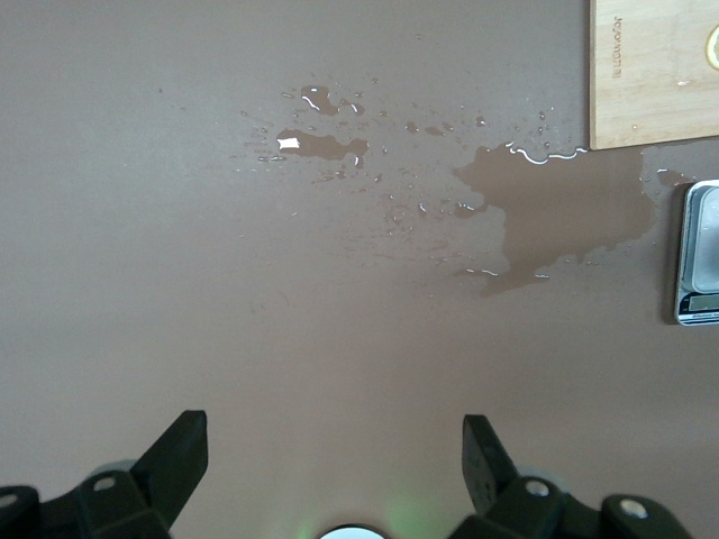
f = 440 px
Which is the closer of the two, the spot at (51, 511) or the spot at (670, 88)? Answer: the spot at (51, 511)
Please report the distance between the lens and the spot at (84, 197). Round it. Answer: 57 cm
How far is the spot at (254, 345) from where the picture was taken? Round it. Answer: 63 cm
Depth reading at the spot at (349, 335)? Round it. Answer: 63 cm
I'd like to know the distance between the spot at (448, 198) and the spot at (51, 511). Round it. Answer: 54 cm
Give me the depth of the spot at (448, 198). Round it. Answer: 58 cm
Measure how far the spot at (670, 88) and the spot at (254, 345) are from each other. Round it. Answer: 65 cm
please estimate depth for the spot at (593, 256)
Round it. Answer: 61 cm
